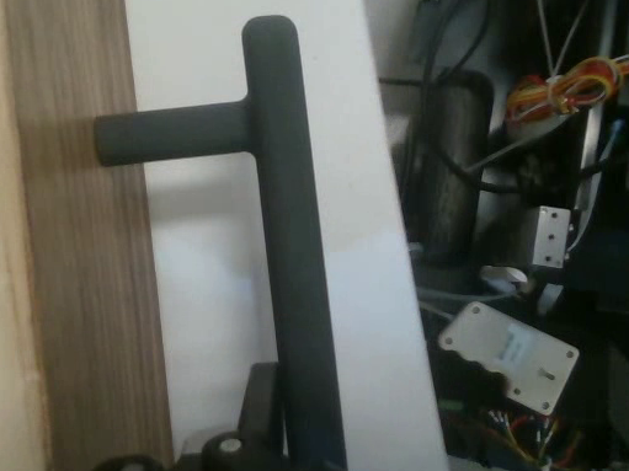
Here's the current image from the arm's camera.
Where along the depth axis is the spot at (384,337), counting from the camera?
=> approximately 25.9 cm
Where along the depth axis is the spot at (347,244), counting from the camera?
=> approximately 26.1 cm
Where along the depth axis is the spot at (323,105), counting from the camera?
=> approximately 26.3 cm
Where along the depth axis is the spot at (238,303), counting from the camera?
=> approximately 26.1 cm
